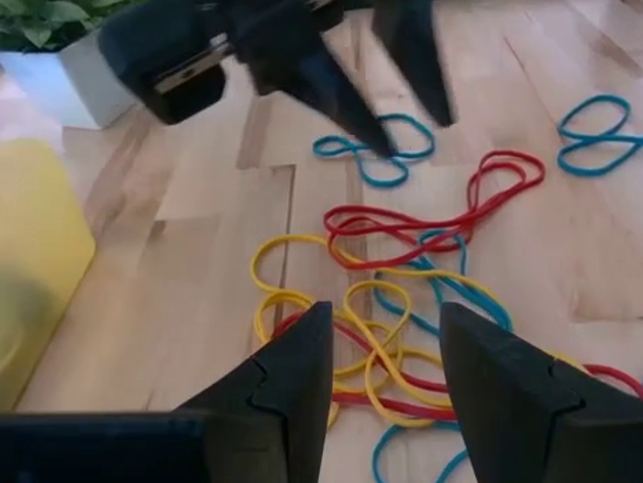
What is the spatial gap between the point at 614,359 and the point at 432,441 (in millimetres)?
83

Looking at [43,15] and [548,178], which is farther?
[43,15]

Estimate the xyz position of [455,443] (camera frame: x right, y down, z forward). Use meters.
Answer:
(0.050, 0.075, 0.161)

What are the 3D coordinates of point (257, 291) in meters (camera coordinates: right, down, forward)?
(-0.032, 0.025, 0.229)

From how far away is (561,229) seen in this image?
22.5cm

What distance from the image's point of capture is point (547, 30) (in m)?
0.385

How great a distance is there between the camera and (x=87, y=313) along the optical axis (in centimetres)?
23.7

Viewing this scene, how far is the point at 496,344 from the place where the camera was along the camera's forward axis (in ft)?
0.259

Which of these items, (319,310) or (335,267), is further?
(335,267)

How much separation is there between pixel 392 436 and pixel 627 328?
0.111 m

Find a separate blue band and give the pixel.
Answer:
(616, 125)

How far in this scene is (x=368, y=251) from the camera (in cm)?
23.5

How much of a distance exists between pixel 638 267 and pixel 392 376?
0.428 ft

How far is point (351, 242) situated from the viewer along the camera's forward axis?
0.242 meters

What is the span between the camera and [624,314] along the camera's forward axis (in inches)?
7.32

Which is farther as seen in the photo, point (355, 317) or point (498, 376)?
point (355, 317)

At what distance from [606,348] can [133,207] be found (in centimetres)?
27.5

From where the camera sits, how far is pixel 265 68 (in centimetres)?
19.3
